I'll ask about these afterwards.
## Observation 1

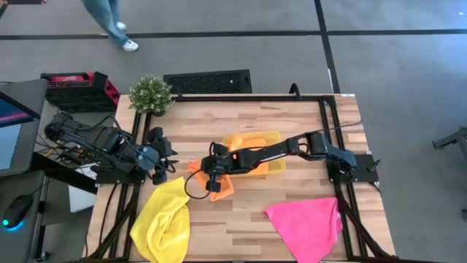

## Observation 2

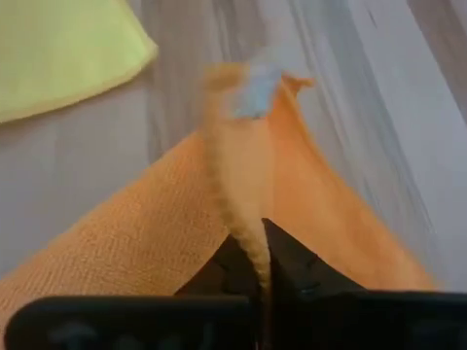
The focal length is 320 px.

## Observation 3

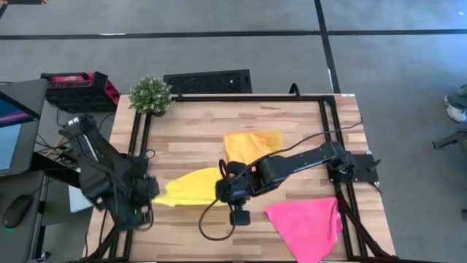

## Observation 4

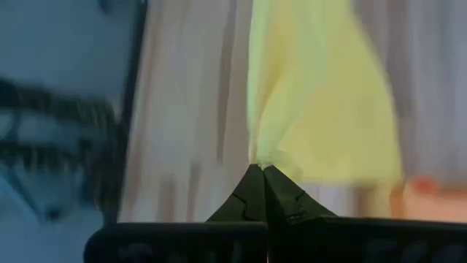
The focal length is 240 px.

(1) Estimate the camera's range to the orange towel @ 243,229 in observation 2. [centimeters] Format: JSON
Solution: {"result_cm": 10}
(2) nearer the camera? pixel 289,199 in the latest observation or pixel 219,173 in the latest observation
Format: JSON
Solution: {"result": "pixel 289,199 in the latest observation"}
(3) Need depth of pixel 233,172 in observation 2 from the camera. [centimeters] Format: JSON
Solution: {"result_cm": 14}
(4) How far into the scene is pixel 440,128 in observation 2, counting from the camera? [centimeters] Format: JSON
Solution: {"result_cm": 18}
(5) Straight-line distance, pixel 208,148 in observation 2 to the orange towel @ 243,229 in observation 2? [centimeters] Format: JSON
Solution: {"result_cm": 6}
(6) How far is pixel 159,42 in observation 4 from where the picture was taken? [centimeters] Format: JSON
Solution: {"result_cm": 38}
